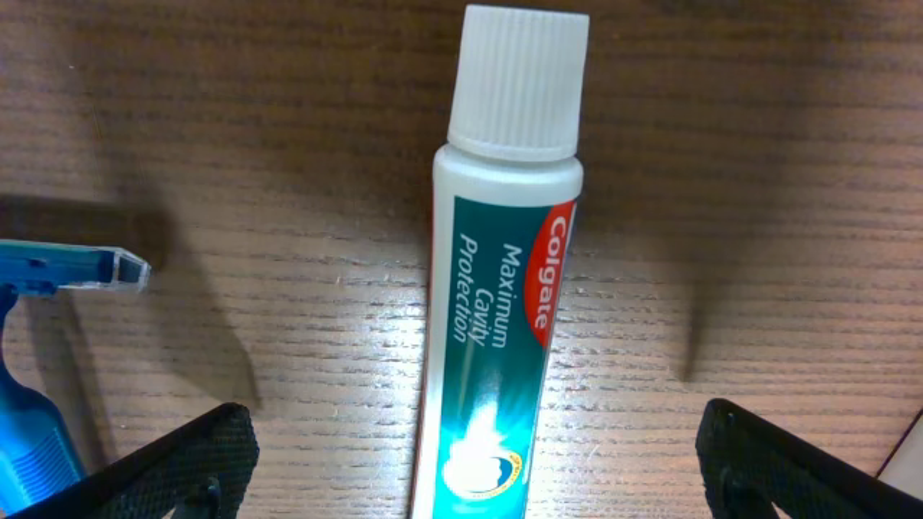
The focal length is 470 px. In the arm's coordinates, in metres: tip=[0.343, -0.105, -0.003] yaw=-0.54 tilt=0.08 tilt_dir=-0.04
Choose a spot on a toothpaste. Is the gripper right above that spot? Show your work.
Toothpaste: pixel (495, 317)
Spot straight below the gripper: (460, 425)
Offset right in the image ≈ 0.004 m
Offset up in the image ≈ 0.034 m
Image right, in the arm's axes = (cos(yaw), sin(yaw)) = (cos(-0.54), sin(-0.54)) = (0.858, -0.514)
Image up, in the arm's axes = (-sin(yaw), cos(yaw)) = (0.514, 0.858)
Move = offset right × image right + offset up × image up = 0.004 × (0.858, -0.514) + 0.034 × (0.514, 0.858) = (0.021, 0.027) m
Target = tip + move = (0.343, -0.105) + (0.021, 0.027) = (0.364, -0.078) m
Length of the move = √(0.021² + 0.027²) = 0.034 m
Lined up (within 0.02 m)? 0.034 ≥ 0.02, so no
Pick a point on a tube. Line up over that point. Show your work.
Tube: pixel (496, 289)
Spot straight below the gripper: (460, 425)
Offset right in the image ≈ 0.004 m
Offset up in the image ≈ 0.038 m
Image right, in the arm's axes = (cos(yaw), sin(yaw)) = (cos(-0.54), sin(-0.54)) = (0.858, -0.514)
Image up, in the arm's axes = (-sin(yaw), cos(yaw)) = (0.514, 0.858)
Move = offset right × image right + offset up × image up = 0.004 × (0.858, -0.514) + 0.038 × (0.514, 0.858) = (0.023, 0.031) m
Target = tip + move = (0.343, -0.105) + (0.023, 0.031) = (0.366, -0.074) m
Length of the move = √(0.023² + 0.031²) = 0.039 m
Already lined up (within 0.02 m)? 0.039 ≥ 0.02, so no
